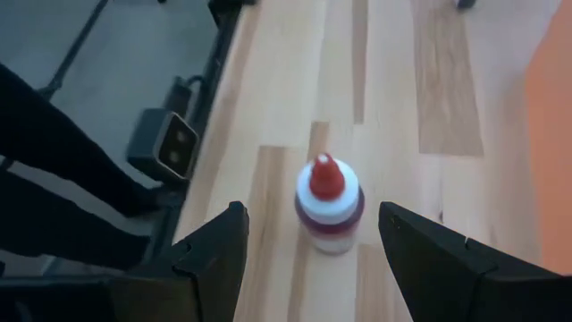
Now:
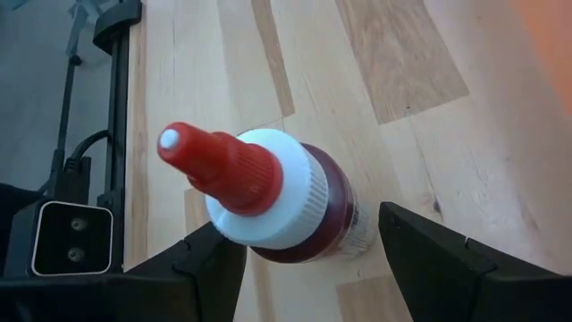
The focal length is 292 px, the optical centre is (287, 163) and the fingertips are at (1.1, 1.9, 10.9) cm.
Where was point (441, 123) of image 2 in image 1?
[459, 167]
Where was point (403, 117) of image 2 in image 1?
[436, 154]
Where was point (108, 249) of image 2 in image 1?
[188, 163]
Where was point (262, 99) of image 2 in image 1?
[341, 105]
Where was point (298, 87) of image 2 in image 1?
[371, 109]
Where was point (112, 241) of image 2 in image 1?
[192, 159]
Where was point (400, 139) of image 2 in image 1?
[430, 168]
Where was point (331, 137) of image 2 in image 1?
[384, 149]
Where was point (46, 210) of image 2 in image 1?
[172, 119]
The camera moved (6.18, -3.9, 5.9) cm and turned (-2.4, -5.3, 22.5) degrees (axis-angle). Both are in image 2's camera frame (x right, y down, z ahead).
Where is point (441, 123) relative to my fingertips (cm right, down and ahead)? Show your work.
Match in image 1: (459, 167)
Lens distortion: small
Without the rotation = (459, 167) rotated by (2.4, 5.3, -22.5) degrees = (483, 79)
Disparity in y = 79 - 123 = -44 px
Pixels from centre = 79 - 163 = -84 px
Depth = (focal length * move down - pixels from centre * move ahead) / disparity = (292 * (-3.9) - (-84) * 5.9) / (-44) = (-1138.8 - (-495.6)) / (-44) = -643.2 / (-44) = 14.6 cm
Right of the camera = (x - centre x) * depth / focal length = (441 - 287) * 14.6 / 292 = 7.7 cm
Down from the camera = (y - centre y) * depth / focal length = (123 - 163) * 14.6 / 292 = -2.0 cm
Offset = (right, down, depth) - fingertips = (7.7, -2.0, 14.6) - (1.1, 1.9, 10.9) = (6.6, -3.9, 3.7) cm
If I closed now, would that point be between the fingertips? no
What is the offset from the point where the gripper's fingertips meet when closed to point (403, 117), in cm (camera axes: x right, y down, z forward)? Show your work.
Match in image 1: (436, 154)
Lens distortion: small
Without the rotation = (436, 154) rotated by (2.4, 5.3, -22.5) degrees = (454, 76)
Disparity in x = 454 - 403 = 51 px
Pixels from centre = 454 - 287 = 167 px
Depth = (focal length * move right - pixels from centre * move ahead) / disparity = (292 * 6.18 - 167 * 5.9) / 51 = (1804.56 - 985.3) / 51 = 819.26 / 51 = 16.1 cm
Right of the camera = (x - centre x) * depth / focal length = (403 - 287) * 16.1 / 292 = 6.4 cm
Down from the camera = (y - centre y) * depth / focal length = (117 - 163) * 16.1 / 292 = -2.5 cm
Offset = (right, down, depth) - fingertips = (6.4, -2.5, 16.1) - (1.1, 1.9, 10.9) = (5.3, -4.4, 5.2) cm
If I closed now, would that point be between the fingertips? no
